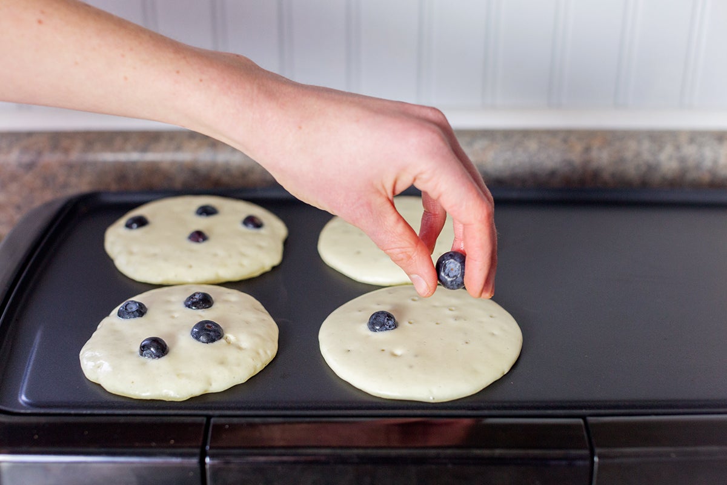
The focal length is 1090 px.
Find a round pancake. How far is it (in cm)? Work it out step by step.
Location: (421, 345)
Edges: (320, 345), (522, 343)
Size in pixels = √((522 − 320)² + (345 − 343)²) = 202 px
Actual size ≈ 11.5 cm
Distance from the camera = focal length × actual size ÷ size in pixels = 1090 × 11.5 ÷ 202 = 62.1 cm
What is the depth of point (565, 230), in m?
0.76
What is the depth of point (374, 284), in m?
0.70
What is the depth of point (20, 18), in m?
0.53
